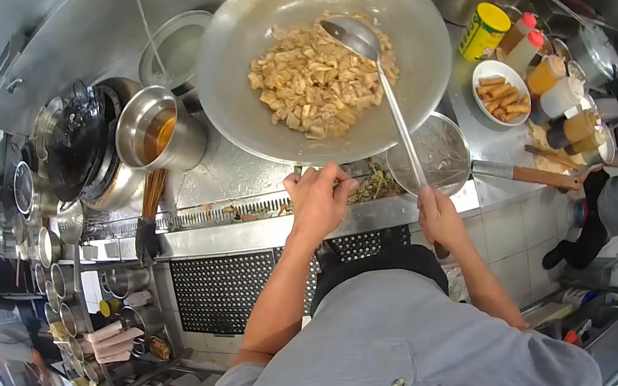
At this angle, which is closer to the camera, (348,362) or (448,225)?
(348,362)

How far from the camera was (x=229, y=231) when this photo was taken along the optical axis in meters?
0.719

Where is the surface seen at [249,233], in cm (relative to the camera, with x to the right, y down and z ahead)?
(-15.9, 11.0, 70.3)

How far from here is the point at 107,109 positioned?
0.706m

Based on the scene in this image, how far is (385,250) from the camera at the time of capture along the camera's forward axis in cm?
126.9

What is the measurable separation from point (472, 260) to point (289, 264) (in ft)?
0.976

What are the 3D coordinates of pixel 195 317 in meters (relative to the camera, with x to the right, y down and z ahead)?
(-0.720, 0.797, 1.467)

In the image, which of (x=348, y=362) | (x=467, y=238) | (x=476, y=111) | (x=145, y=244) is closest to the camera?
(x=348, y=362)

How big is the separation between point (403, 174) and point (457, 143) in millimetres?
192

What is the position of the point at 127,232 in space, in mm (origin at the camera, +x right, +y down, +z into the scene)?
(-685, 159, 845)

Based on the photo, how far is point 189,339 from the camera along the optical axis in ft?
4.850

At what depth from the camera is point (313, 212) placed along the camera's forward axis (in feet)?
1.277

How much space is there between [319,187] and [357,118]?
0.869 ft

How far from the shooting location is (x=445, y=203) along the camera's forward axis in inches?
16.51

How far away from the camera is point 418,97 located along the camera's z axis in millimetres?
487

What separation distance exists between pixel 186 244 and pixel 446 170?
0.784 m

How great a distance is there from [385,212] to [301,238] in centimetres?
33.3

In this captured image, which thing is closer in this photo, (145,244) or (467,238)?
(467,238)

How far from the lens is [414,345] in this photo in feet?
0.705

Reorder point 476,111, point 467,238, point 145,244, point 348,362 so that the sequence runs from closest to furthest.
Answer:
point 348,362 → point 467,238 → point 476,111 → point 145,244

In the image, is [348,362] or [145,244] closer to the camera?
[348,362]

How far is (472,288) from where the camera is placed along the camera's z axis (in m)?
0.371

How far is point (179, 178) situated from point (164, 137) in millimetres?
144
